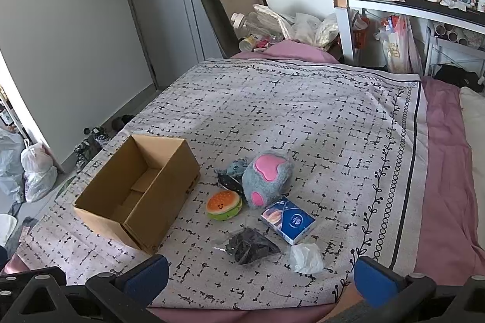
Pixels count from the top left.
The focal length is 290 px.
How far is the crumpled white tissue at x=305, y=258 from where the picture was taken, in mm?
Approximately 383 mm.
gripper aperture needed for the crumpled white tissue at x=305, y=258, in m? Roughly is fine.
0.05 m or so.
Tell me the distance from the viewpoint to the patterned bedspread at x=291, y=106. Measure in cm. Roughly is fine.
Roughly 69 cm.
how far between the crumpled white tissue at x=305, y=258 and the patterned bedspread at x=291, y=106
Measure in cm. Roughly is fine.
Roughly 43 cm in a straight line.
